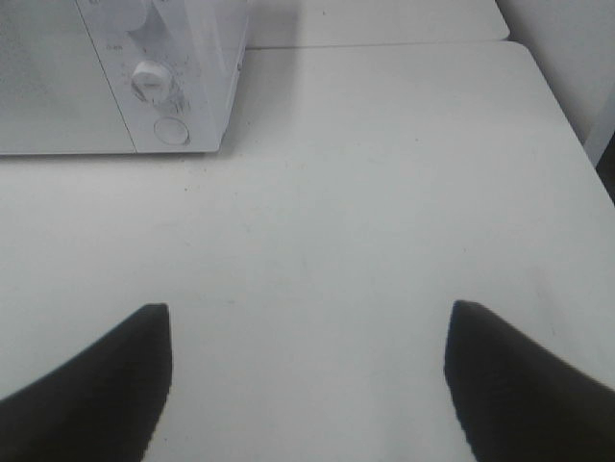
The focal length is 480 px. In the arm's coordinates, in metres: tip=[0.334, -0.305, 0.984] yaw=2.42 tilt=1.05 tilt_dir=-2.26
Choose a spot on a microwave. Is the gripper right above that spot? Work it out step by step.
Microwave: at (115, 71)
Spot straight below the gripper: below the image
Gap right in the image ≈ -0.186 m
Gap up in the image ≈ 0.348 m
Image right, in the arm's axes = (cos(yaw), sin(yaw)) = (cos(2.42), sin(2.42)) = (-0.751, 0.661)
Image up, in the arm's axes = (-sin(yaw), cos(yaw)) = (-0.661, -0.751)
Move = gap right × image right + gap up × image up = -0.186 × (-0.751, 0.661) + 0.348 × (-0.661, -0.751) = (-0.090, -0.384) m
Goal = tip + move = (0.334, -0.305) + (-0.090, -0.384) = (0.244, -0.689) m
Distance to move = √((-0.090)² + (-0.384)²) = 0.394 m
Lined up (within 0.02 m)? 0.394 ≥ 0.02, so no
